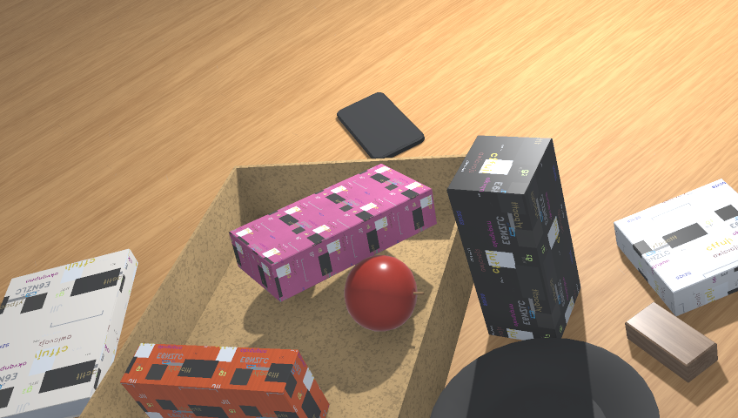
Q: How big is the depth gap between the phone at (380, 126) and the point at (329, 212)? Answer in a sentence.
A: The depth of the phone at (380, 126) exceeds that of the point at (329, 212) by 28 cm.
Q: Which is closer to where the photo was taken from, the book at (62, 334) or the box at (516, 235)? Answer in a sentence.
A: The book at (62, 334) and the box at (516, 235) differ in depth, and the closer of them is the box.
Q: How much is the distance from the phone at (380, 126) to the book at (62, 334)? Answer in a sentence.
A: The phone at (380, 126) and the book at (62, 334) sit about 46 cm from each other.
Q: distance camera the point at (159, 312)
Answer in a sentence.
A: The z-distance from the camera to the point at (159, 312) is 91 cm.
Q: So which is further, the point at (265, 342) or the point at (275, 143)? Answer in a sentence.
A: Comparing the point at (265, 342) with the point at (275, 143), the object at greater depth is the point at (275, 143).
